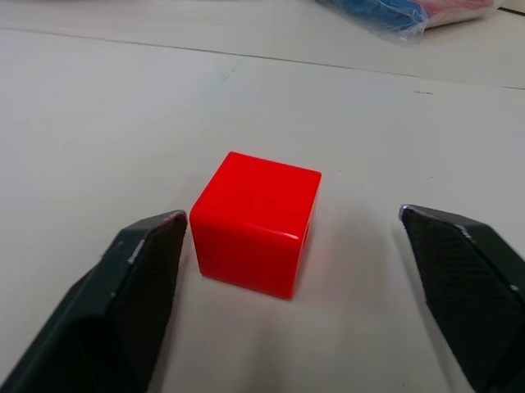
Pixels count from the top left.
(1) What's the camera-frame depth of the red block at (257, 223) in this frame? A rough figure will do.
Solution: Around 8 cm.
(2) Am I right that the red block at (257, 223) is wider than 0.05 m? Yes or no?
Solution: No.
